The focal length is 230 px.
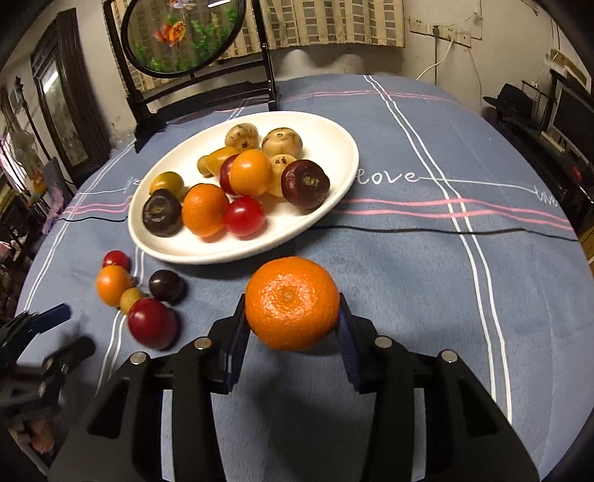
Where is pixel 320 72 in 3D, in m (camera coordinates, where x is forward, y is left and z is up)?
(0.848, -0.124, 0.797)

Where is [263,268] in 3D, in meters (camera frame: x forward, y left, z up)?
(0.106, 0.014, -0.013)

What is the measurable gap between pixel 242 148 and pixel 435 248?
0.223m

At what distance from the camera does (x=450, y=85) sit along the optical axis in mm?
717

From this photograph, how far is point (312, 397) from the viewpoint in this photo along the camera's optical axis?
0.110m

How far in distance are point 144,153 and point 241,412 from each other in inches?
19.29

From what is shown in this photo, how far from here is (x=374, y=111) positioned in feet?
1.020

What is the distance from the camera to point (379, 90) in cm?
36.9

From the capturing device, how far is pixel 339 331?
3.94 inches

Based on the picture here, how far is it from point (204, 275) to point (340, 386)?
0.433 ft

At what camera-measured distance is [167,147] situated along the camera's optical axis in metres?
0.359

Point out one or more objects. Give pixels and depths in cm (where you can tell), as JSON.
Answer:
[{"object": "mandarin", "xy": [292, 303], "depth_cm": 9.4}, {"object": "round framed screen", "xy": [181, 33]}, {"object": "blue striped cloth", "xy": [408, 296], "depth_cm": 13.8}]

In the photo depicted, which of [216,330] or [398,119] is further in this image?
[398,119]

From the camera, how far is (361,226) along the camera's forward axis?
0.180m

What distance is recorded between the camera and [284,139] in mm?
227

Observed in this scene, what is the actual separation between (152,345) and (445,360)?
167 millimetres

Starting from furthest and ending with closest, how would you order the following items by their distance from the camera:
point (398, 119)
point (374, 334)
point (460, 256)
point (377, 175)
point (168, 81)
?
point (168, 81)
point (398, 119)
point (377, 175)
point (460, 256)
point (374, 334)

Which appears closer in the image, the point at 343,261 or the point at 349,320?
the point at 349,320
